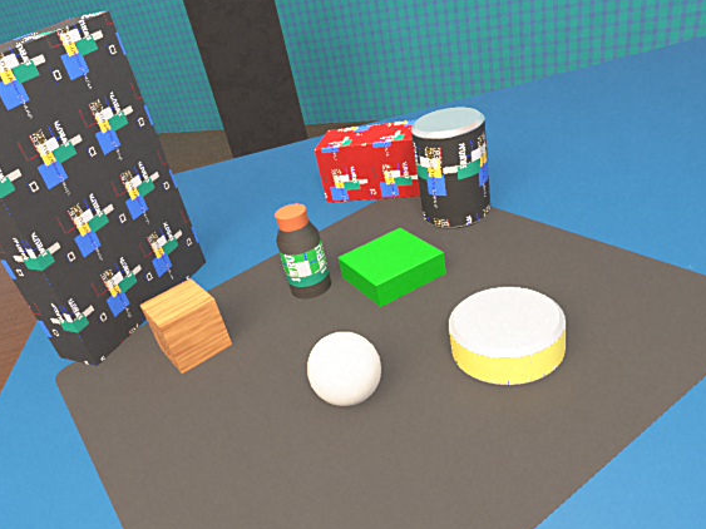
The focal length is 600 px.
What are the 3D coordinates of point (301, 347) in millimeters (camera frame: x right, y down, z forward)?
(-46, 75, 535)

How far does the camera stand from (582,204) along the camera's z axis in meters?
0.65

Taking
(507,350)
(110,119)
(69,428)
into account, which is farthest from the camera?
(110,119)

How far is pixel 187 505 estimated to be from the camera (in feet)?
1.34

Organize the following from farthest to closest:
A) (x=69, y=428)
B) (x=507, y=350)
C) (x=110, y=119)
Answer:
(x=110, y=119) > (x=69, y=428) > (x=507, y=350)

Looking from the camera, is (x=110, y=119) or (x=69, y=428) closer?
(x=69, y=428)

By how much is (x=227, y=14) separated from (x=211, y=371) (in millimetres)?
1763

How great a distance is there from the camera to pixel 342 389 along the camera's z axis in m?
0.43

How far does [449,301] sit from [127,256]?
1.061ft

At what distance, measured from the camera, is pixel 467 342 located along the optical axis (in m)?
0.45

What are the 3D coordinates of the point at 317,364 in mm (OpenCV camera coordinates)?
(-26, 74, 437)

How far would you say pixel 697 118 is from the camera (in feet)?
2.53

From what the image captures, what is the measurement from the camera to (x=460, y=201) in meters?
0.64

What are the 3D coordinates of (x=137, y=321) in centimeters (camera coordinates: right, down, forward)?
(-22.7, 6.0, 61.3)

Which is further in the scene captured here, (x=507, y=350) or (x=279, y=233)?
(x=279, y=233)

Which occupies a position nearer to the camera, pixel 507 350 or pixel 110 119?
pixel 507 350

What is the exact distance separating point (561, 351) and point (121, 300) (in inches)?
16.33

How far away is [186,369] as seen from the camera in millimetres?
536

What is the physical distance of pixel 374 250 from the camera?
605 millimetres

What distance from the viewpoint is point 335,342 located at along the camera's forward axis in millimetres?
441

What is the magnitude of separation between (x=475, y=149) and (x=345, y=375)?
0.981 ft

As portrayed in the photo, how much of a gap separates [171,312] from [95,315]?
9.6cm

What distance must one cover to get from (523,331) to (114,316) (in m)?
0.39
